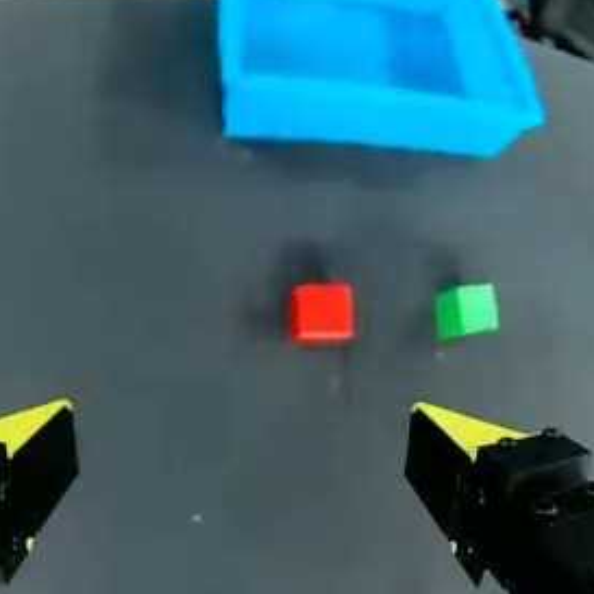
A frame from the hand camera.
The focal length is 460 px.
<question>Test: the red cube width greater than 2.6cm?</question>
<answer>Yes.</answer>
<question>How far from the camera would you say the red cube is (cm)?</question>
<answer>25.2cm.</answer>
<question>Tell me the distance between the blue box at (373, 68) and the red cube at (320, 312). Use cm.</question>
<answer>21.2cm.</answer>
